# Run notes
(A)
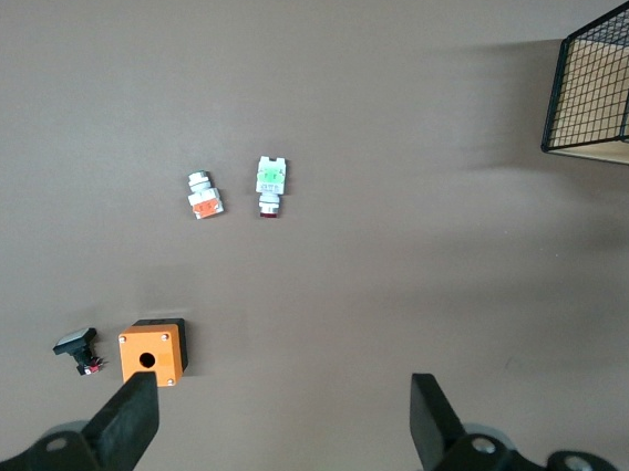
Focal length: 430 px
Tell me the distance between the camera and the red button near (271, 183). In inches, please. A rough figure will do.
The red button near (271, 183) is at a depth of 23 in.
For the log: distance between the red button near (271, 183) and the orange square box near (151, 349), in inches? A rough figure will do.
The distance of the red button near (271, 183) from the orange square box near (151, 349) is about 11 in.
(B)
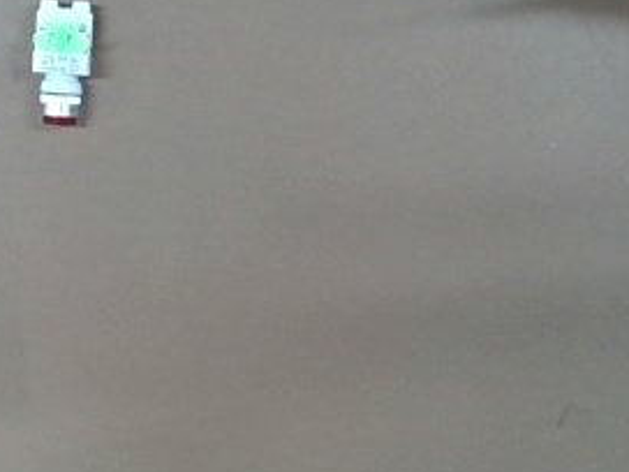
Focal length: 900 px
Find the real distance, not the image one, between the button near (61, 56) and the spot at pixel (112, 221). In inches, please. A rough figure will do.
A string stretched from the button near (61, 56) to the spot at pixel (112, 221) would measure 5 in.
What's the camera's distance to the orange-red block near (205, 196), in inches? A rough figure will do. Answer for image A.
As far as I can tell, the orange-red block near (205, 196) is 23 in from the camera.
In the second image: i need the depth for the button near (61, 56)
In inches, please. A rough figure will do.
The camera depth at the button near (61, 56) is 22 in.
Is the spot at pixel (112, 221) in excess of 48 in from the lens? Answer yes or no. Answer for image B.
no
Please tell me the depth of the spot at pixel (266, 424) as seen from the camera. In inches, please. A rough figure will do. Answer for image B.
The range from the camera to the spot at pixel (266, 424) is 26 in.
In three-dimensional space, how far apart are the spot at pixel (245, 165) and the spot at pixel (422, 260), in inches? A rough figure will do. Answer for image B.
A string stretched from the spot at pixel (245, 165) to the spot at pixel (422, 260) would measure 6 in.
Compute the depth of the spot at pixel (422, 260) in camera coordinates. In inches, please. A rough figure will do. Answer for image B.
The camera sees the spot at pixel (422, 260) at a depth of 26 in.
